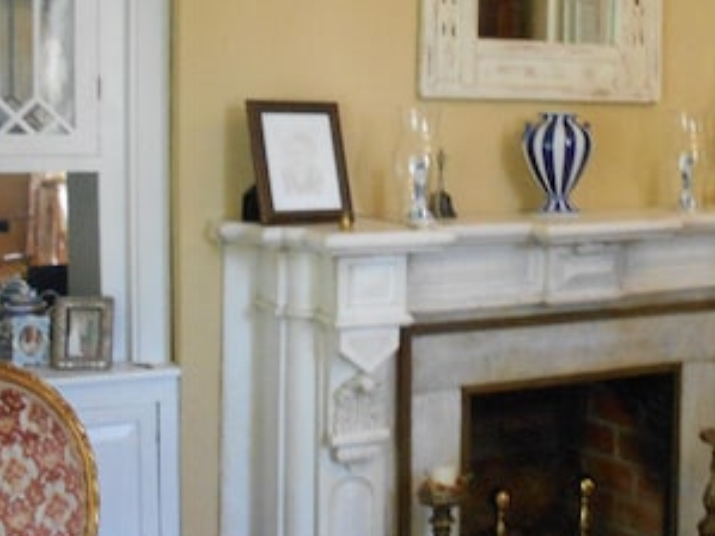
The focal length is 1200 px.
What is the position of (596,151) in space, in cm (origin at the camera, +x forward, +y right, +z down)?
(337, 68, -33)

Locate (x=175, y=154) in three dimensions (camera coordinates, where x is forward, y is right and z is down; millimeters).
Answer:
(3010, -444, -282)

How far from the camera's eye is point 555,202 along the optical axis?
10.4ft

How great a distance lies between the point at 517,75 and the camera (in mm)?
3233

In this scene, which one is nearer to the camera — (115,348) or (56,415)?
(56,415)

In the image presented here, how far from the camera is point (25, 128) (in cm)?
297

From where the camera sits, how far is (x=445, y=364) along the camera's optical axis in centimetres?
305

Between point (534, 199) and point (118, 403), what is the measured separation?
4.05ft

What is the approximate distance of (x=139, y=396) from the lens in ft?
9.86

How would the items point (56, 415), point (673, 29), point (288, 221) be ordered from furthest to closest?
1. point (673, 29)
2. point (288, 221)
3. point (56, 415)

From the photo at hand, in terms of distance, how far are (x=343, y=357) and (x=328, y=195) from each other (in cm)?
41

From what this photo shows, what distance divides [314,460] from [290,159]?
0.73m

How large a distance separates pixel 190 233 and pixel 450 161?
0.72 metres

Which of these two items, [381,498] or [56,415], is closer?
[56,415]

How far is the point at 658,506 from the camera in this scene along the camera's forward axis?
342cm

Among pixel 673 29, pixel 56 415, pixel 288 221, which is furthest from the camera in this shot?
pixel 673 29

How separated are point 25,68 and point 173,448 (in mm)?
995

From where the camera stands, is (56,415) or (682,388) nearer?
(56,415)

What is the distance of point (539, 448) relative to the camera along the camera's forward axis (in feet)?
11.8

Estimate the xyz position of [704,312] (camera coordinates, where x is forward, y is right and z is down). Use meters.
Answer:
(3.34, 0.99, 0.13)

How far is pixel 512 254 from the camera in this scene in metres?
3.05

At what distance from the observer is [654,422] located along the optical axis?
11.3 feet

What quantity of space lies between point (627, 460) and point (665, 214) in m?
0.79
